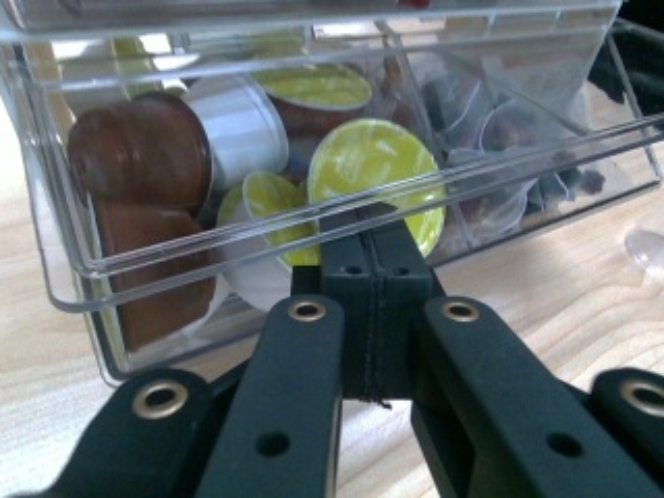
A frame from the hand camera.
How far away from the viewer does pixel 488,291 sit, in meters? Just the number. 0.259
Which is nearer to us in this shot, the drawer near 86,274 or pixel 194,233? drawer near 86,274
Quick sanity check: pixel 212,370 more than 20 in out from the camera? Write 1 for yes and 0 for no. 0
